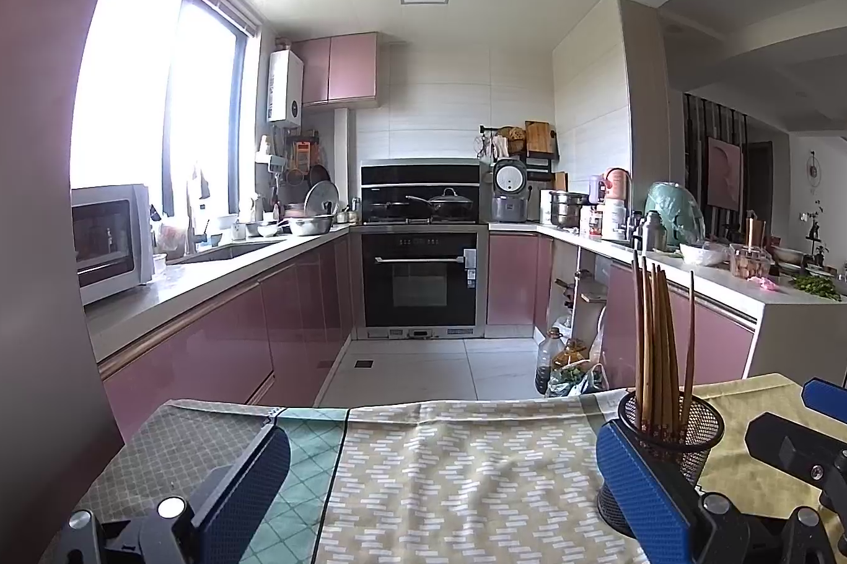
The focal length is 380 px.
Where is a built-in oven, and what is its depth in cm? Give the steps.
Location: (420, 280)
Edge pixels: (361, 282), (485, 280)
Size in the image = sqrt((485 - 361)^2 + (282 - 280)^2) = 124 px
Physical size ≈ 82.4 cm
Distance = focal length * physical size / size in the image = 380 * 82.4 / 124 = 252.5 cm
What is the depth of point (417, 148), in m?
2.77
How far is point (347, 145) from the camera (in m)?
2.67
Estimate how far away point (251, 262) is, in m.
1.02
